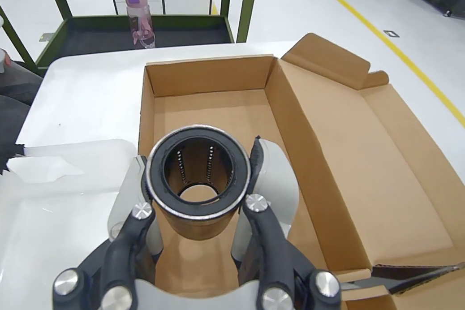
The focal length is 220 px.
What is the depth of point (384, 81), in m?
0.406
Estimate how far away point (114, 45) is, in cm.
81.2
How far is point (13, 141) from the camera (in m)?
0.423
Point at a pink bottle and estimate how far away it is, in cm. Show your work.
Position in the image: (137, 14)
Opposite edges: (128, 17), (150, 13)
Apparent size = √((150 - 128)² + (17 - 13)²) = 22 px
Physical size ≈ 7.1 cm
Depth = focal length · physical size / apparent size = 220 · 7.1 / 22 = 71.0 cm
